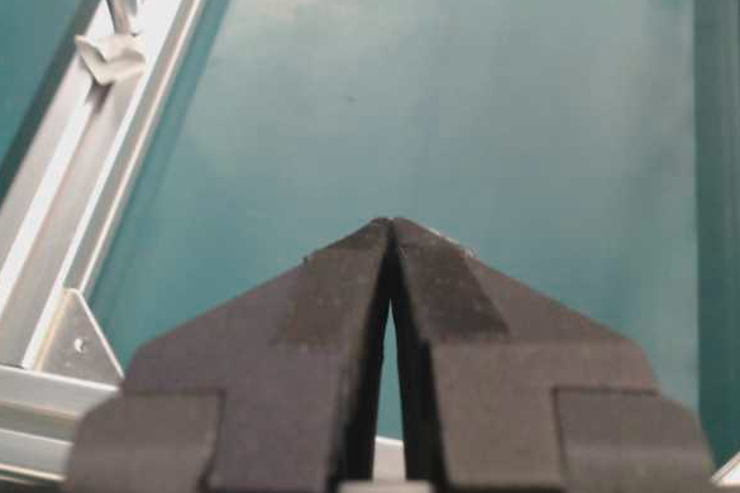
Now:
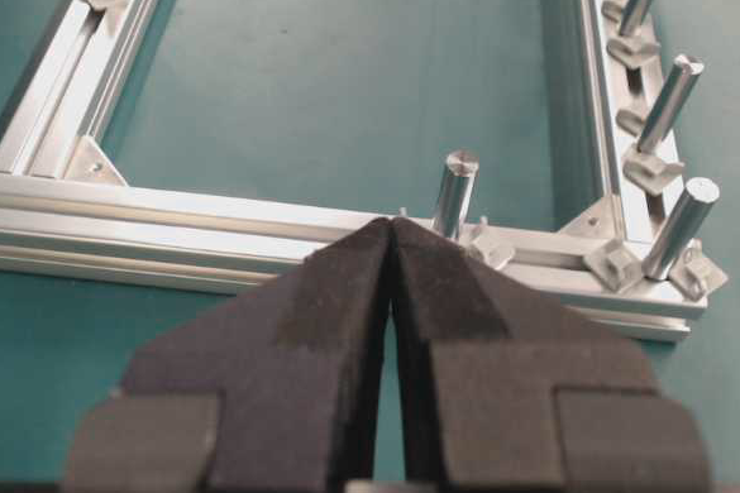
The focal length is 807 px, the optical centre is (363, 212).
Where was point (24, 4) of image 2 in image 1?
[19, 42]
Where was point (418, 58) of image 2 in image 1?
[527, 149]
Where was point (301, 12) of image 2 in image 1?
[376, 67]
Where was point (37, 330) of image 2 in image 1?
out of view
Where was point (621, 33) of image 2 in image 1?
out of view
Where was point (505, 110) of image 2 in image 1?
[643, 240]
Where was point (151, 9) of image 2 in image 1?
[178, 62]
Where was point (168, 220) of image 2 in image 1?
hidden
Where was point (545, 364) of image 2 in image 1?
on the gripper
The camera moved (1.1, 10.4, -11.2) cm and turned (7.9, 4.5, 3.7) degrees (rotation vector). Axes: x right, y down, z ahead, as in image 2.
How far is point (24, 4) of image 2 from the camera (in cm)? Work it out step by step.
In image 1: (19, 42)
Lens distortion: small
Corrected for the turn = (19, 42) rotated by (-7.9, -4.5, -3.7) degrees = (-59, 176)
Parallax in y = 176 − 4 = 172 px
Pixels from centre = 176 − 212 = -36 px
Depth = (focal length × move down − pixels from centre × move ahead) ÷ parallax = (807 × 10.4 − (-36) × (-11.2)) ÷ 172 = (8392.8 − 403.2) ÷ 172 = 7989.6 ÷ 172 = 46.5 cm
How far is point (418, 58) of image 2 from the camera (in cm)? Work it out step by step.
In image 1: (527, 149)
Lens distortion: small
Corrected for the turn = (527, 149) rotated by (-7.9, -4.5, -3.7) degrees = (461, 252)
Parallax in y = 252 − 58 = 194 px
Pixels from centre = 252 − 212 = 40 px
Depth = (focal length × move down − pixels from centre × move ahead) ÷ parallax = (807 × 10.4 − 40 × (-11.2)) ÷ 194 = (8392.8 − (-448)) ÷ 194 = 8840.8 ÷ 194 = 45.6 cm
